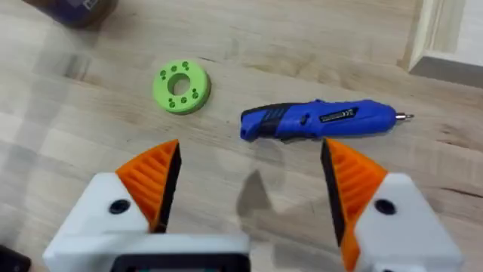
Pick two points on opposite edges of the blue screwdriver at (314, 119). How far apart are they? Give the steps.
Actual span ≈ 21.6 cm
Edges: (241, 124), (403, 113)
Apparent span = √((403 − 241)² + (124 − 113)²) = 162 px
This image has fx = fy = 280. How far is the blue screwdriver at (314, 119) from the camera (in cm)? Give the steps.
Distance from the camera = focal length × actual span ÷ apparent span = 280 × 21.6 ÷ 162 = 37.3 cm
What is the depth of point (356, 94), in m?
0.401
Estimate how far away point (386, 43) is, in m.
0.412
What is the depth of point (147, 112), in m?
0.450
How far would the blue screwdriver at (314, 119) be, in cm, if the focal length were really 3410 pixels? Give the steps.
Distance from the camera = focal length × actual span ÷ apparent span = 3410 × 21.6 ÷ 162 = 454.7 cm
